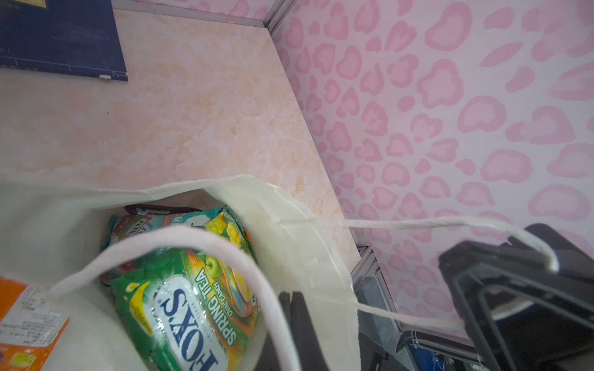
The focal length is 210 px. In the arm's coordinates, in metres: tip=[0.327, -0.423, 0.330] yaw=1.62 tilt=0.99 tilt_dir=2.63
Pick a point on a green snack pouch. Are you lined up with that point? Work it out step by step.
Green snack pouch: pixel (188, 308)
Where the gripper would land, going straight down: (201, 283)
Gap right in the picture ≈ -0.007 m
Gap up in the picture ≈ -0.017 m
Picture right, in the arm's axes = (cos(yaw), sin(yaw)) = (cos(1.62), sin(1.62)) = (-0.049, 0.999)
Picture up, in the arm's axes = (-sin(yaw), cos(yaw)) = (-0.999, -0.049)
Move = gap right * picture right + gap up * picture up = -0.007 * (-0.049, 0.999) + (-0.017) * (-0.999, -0.049) = (0.017, -0.006) m
Target = tip + move = (0.327, -0.423) + (0.017, -0.006) = (0.344, -0.429) m
Distance to move = sqrt(0.017^2 + (-0.006)^2) = 0.018 m
Lined up (within 0.02 m)? 0.018 < 0.02, so yes
